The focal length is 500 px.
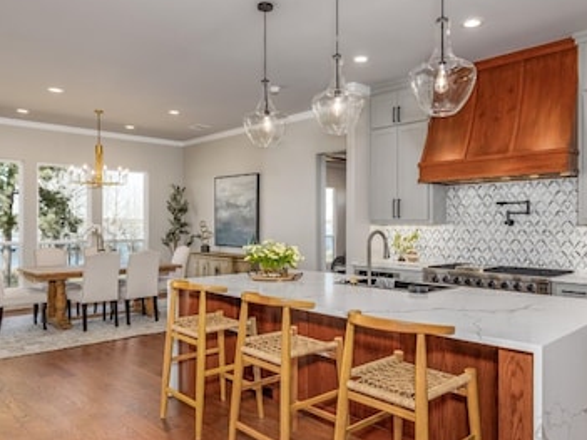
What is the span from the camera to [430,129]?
4.94 m

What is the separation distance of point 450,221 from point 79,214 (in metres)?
5.99

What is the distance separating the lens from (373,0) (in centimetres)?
342

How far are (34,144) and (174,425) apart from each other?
609 cm

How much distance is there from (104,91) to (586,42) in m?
4.90

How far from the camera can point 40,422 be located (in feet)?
10.8

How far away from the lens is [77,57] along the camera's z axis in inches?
183

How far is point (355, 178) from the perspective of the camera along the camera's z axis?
5.53 m

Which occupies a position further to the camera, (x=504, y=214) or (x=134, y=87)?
(x=134, y=87)

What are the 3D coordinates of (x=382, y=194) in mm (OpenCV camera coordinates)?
(982, -275, 5476)

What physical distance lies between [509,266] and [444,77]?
2544mm

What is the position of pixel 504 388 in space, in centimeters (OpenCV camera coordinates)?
(79, 63, 185)

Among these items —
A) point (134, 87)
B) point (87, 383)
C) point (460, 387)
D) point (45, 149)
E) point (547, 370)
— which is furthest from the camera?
point (45, 149)

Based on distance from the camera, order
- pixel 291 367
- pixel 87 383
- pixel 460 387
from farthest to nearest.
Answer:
pixel 87 383, pixel 291 367, pixel 460 387

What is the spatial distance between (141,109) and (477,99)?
4.36 metres

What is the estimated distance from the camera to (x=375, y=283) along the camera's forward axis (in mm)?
3303

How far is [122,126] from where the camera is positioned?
802 centimetres

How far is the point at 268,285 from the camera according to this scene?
3.37 meters

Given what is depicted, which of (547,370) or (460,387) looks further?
(460,387)

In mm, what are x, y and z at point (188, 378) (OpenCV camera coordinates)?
(-781, 1186, 3737)

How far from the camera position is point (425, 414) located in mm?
1848

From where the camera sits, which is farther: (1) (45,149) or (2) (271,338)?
(1) (45,149)

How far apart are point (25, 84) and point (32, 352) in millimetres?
2879
